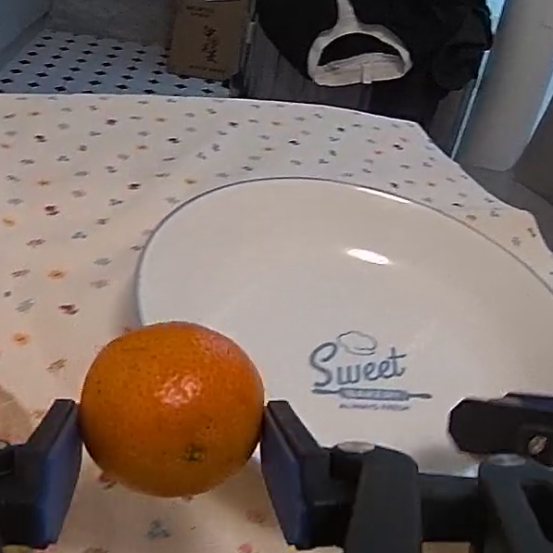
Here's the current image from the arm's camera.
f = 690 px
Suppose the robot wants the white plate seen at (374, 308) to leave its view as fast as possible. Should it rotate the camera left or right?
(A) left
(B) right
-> (A) left
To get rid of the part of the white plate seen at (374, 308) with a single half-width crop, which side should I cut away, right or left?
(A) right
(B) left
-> (A) right
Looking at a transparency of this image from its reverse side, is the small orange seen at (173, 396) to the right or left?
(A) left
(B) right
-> (B) right
